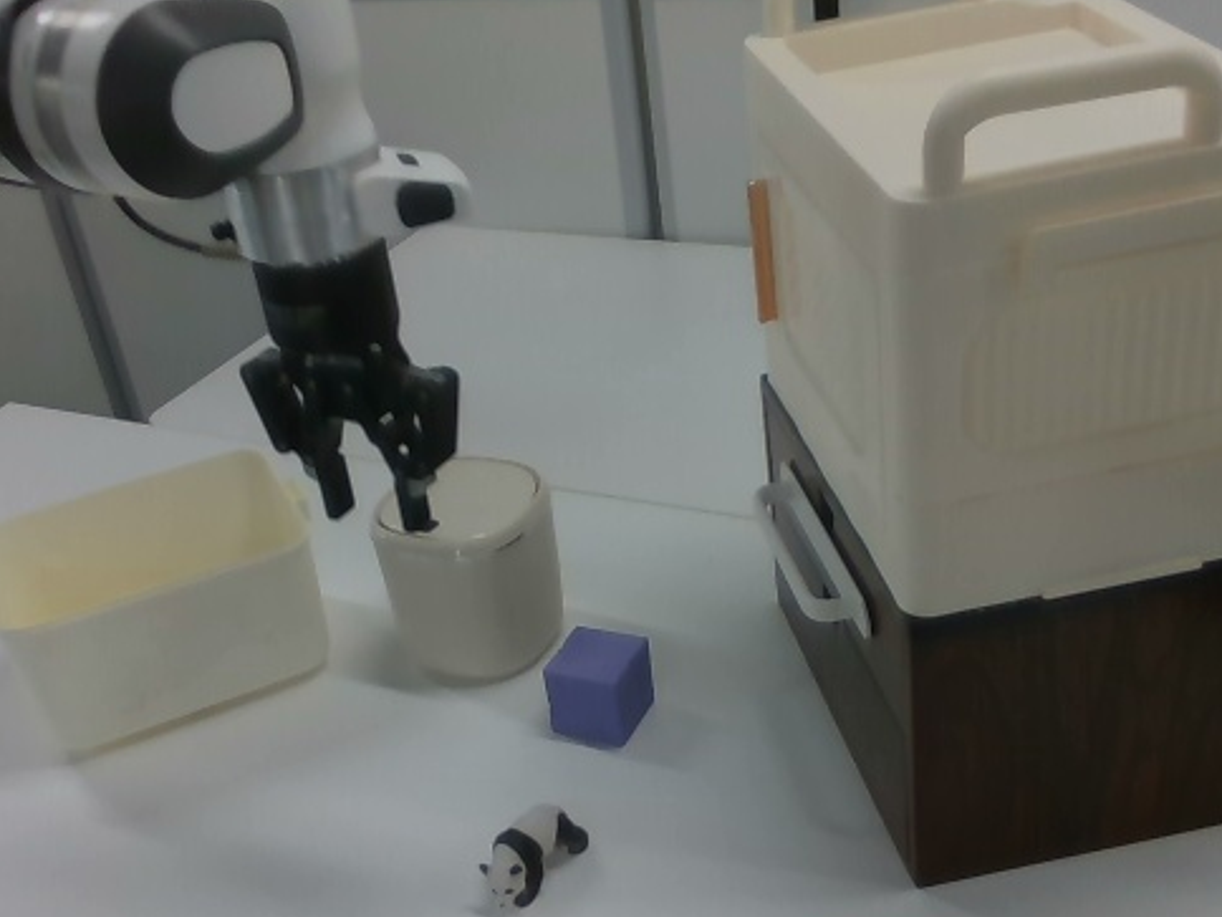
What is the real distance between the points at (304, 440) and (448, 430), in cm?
9.4
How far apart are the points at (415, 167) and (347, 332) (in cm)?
9.5
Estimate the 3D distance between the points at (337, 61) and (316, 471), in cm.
25.1
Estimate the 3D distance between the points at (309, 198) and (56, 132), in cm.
13.1
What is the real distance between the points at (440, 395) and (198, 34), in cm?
23.7
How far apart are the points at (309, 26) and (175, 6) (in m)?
0.08
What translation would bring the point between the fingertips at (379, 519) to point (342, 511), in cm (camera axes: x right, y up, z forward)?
-2.5, 0.5, 0.9
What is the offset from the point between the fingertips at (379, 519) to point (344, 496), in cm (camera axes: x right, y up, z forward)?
-2.3, 1.4, 0.9
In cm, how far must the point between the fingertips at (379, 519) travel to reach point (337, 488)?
3.2
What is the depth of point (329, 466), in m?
0.93
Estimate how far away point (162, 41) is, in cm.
68.6
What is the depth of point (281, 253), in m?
0.81
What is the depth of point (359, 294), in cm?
83.3
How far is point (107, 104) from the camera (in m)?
0.69
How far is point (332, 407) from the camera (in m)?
0.89
